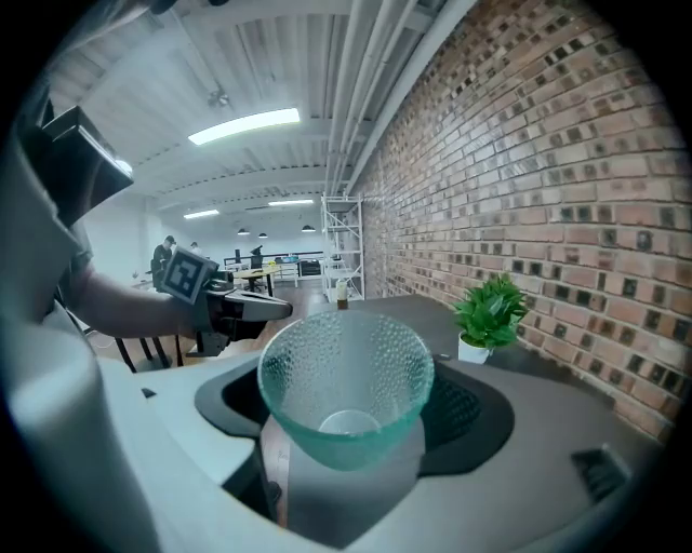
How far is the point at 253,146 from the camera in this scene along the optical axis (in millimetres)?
2189

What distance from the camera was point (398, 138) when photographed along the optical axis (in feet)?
3.813

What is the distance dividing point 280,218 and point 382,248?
397.6 centimetres

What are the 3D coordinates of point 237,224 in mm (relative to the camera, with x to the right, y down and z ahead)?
(-3441, -1511, 4507)

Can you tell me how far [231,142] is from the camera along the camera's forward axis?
1.686 metres

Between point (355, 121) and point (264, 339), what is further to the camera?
point (264, 339)

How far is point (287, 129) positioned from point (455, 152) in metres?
2.237

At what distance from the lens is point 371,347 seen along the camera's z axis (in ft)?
0.337

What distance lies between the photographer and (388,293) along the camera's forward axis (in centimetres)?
176.6

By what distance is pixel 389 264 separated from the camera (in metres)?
1.676

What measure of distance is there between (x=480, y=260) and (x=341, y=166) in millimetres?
2790

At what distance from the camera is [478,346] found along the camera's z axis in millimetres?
356

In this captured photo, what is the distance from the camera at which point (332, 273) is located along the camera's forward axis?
3.197m

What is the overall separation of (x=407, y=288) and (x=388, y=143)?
1.433 metres

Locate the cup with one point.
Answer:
(344, 394)

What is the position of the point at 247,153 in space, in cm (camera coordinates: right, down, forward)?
(-184.2, -219.8, 236.9)

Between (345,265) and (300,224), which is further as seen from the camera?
(300,224)

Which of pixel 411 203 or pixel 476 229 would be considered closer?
pixel 476 229
